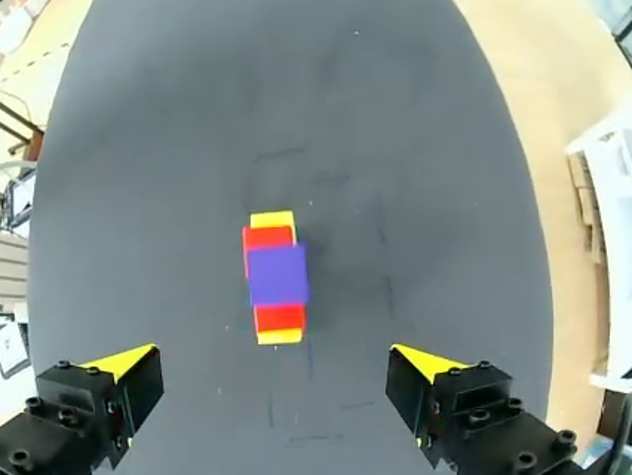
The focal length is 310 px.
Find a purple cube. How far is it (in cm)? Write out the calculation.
Position in the image: (278, 266)
Endpoints: (248, 278), (305, 274)
Size in the image = √((305 − 248)² + (278 − 274)²) = 57 px
Physical size ≈ 3.5 cm
Distance = focal length × physical size / size in the image = 310 × 3.5 / 57 = 19.0 cm
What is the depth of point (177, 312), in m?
0.307
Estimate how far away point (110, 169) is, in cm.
34.2
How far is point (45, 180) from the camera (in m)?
0.353
